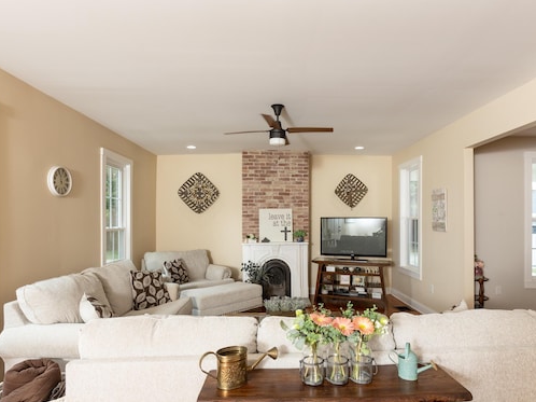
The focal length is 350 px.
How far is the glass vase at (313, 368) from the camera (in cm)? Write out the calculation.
Endpoints: (311, 355), (311, 386)
Real size ~ 12.8 cm
Size in the image = 386 - 355 = 31 px
Depth = focal length * real size / size in the image = 350 * 12.8 / 31 = 144.5 cm
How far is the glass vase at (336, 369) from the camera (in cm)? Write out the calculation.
Endpoints: (336, 353), (336, 385)
Real size ~ 13.2 cm
Size in the image = 385 - 353 = 32 px
Depth = focal length * real size / size in the image = 350 * 13.2 / 32 = 144.4 cm
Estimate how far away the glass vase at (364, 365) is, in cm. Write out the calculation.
Endpoints: (358, 339), (358, 384)
Real size ~ 18.6 cm
Size in the image = 384 - 339 = 45 px
Depth = focal length * real size / size in the image = 350 * 18.6 / 45 = 144.7 cm
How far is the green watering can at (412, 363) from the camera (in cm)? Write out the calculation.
Endpoints: (402, 379), (431, 361)
Real size ~ 14.2 cm
Size in the image = sqrt((431 - 402)**2 + (379 - 361)**2) = 34 px
Depth = focal length * real size / size in the image = 350 * 14.2 / 34 = 146.2 cm
